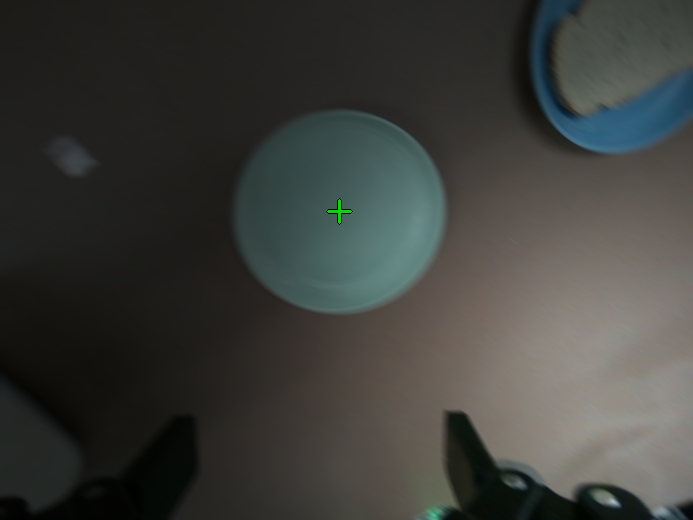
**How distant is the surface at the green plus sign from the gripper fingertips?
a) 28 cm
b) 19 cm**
a)

